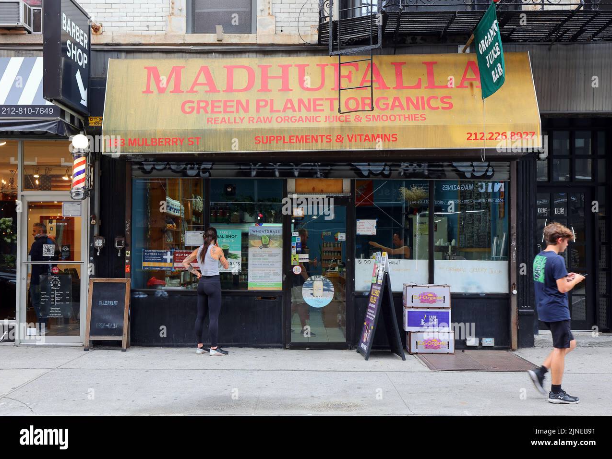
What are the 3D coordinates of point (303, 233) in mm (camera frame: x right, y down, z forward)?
(-39, 58, 8711)

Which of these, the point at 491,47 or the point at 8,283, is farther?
the point at 8,283

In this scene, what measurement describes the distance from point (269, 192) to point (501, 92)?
12.6ft

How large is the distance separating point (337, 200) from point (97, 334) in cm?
431

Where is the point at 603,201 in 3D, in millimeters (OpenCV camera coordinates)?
(5250, -488, 9554)

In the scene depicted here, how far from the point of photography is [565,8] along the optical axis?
8417 mm

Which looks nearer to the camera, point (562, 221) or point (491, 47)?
point (491, 47)

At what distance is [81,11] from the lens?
805 cm

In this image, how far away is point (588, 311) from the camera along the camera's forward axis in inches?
373

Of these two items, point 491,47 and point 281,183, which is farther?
point 281,183

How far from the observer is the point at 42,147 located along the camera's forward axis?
29.5 ft

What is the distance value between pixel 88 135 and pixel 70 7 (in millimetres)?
1978

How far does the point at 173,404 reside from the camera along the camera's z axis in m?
5.90

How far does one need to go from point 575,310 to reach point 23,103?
964cm

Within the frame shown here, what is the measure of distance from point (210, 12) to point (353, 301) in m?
5.34

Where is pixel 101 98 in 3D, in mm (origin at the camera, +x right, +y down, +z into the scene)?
(-3170, -2036, 8408)

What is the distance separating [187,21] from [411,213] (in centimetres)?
485

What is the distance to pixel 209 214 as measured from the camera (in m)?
8.75

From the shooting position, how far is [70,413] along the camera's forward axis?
5.57m

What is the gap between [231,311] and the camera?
28.5 ft

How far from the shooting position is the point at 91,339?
27.7ft
